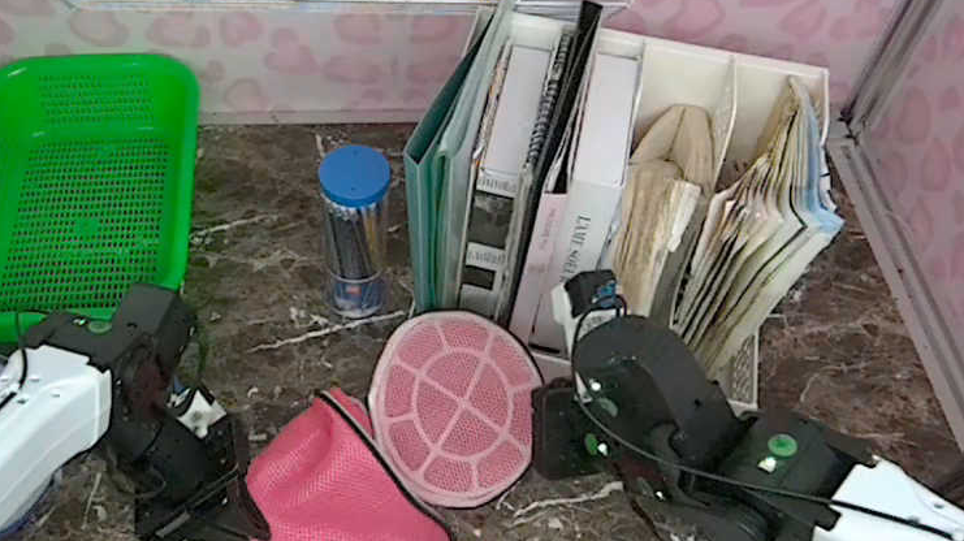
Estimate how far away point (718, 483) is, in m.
0.557
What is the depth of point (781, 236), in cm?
80.7
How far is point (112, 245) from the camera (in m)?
1.105
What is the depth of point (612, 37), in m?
0.936
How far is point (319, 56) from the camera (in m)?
1.207
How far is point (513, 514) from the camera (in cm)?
90.7
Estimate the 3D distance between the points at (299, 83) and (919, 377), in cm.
76.0
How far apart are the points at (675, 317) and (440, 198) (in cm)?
29.7
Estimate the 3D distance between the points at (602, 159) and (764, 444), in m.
0.317
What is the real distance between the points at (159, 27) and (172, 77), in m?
0.061
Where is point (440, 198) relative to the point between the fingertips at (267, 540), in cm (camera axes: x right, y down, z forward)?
14.2, -28.0, 0.4
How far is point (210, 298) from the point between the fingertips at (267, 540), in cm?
33.1
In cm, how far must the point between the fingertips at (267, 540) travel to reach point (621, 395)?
34.5
